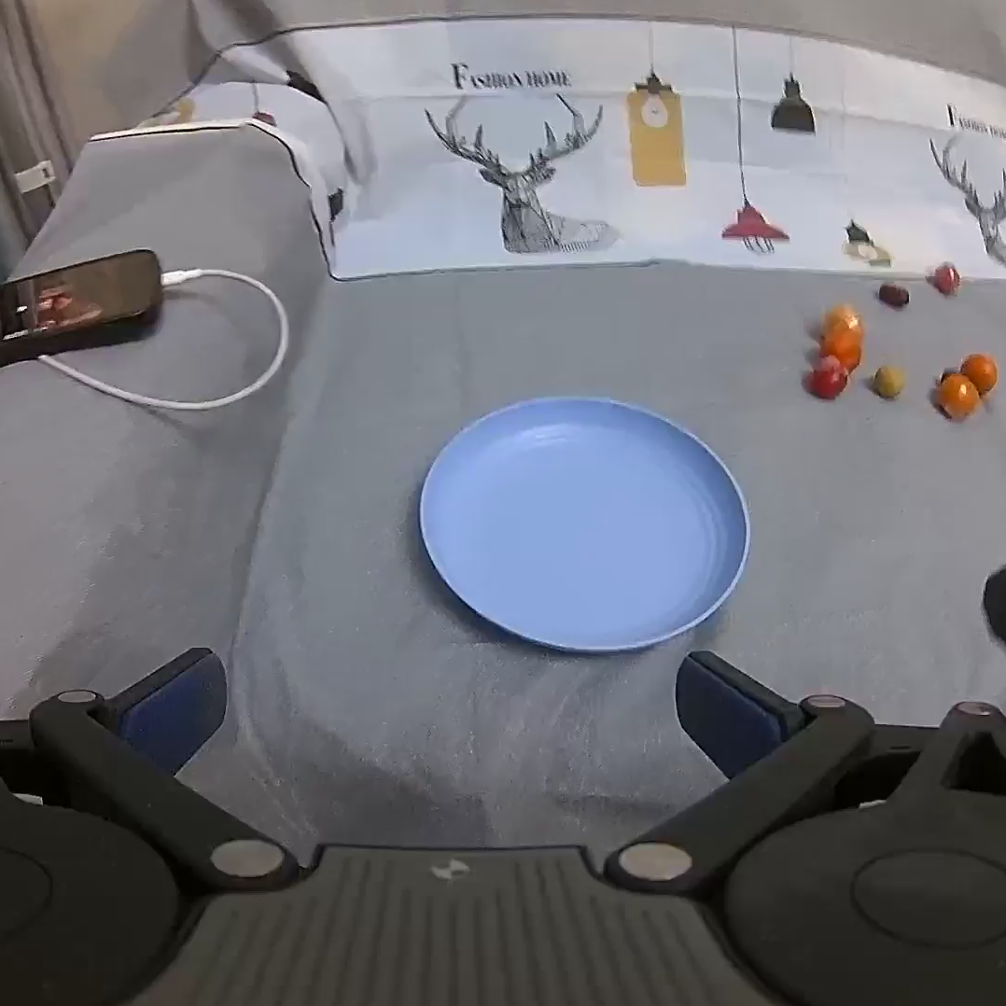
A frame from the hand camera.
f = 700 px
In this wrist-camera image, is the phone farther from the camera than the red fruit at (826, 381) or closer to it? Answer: Closer.
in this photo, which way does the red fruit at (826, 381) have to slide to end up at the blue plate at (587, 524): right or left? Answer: Left.
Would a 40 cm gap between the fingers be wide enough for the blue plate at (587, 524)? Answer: Yes.
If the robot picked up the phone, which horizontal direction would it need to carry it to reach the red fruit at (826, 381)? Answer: Right.
